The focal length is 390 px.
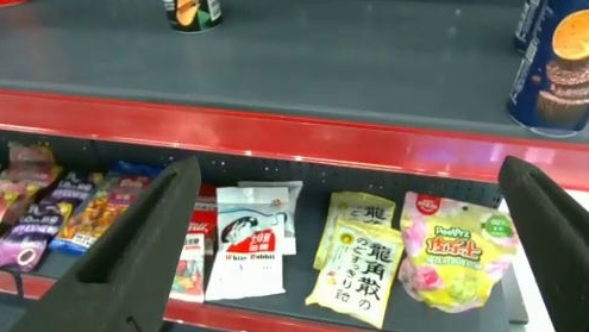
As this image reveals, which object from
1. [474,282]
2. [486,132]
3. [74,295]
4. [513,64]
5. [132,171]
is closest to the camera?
[74,295]

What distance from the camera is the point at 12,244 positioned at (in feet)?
2.640

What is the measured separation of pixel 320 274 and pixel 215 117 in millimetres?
422

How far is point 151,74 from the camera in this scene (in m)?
0.430

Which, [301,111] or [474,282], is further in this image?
[474,282]

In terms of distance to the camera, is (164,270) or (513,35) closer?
(164,270)

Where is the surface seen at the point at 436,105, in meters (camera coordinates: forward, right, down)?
(0.358, 0.131, -0.055)

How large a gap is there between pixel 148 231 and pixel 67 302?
2.4 cm

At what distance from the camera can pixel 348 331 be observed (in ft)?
2.128

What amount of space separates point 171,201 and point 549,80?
306 millimetres

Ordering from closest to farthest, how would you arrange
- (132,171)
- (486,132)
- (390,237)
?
(486,132) → (390,237) → (132,171)

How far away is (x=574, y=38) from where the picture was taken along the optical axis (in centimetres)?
27.0

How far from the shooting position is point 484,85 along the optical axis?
15.11 inches

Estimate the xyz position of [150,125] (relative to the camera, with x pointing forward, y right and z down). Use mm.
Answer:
(394, -138, -39)

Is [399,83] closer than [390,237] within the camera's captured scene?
Yes

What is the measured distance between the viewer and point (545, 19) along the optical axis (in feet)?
0.942

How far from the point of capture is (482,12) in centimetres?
52.6

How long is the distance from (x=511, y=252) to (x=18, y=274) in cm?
86.6

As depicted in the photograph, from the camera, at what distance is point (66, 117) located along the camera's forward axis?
0.416m

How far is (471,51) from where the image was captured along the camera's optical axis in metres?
0.441

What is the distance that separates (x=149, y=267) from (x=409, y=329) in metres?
0.638

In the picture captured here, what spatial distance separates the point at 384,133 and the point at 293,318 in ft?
1.444

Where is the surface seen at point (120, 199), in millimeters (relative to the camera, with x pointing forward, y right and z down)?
(846, -359, 71)
